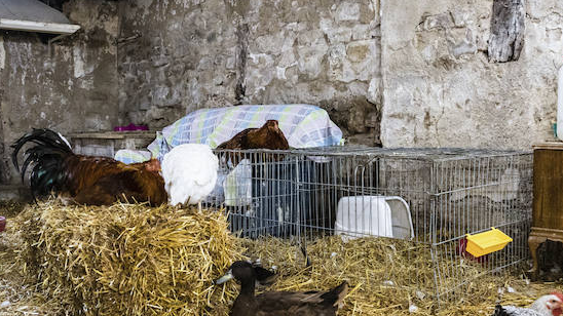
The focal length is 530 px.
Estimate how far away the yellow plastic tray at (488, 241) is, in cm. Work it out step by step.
Edge pixels: (464, 250), (511, 237)
Actual size ≈ 24.6 cm
Size in pixels = sqrt((511 - 464)^2 + (250 - 237)^2) = 49 px
Distance from the camera = focal length * actual size / size in pixels = 530 * 24.6 / 49 = 266.1 cm
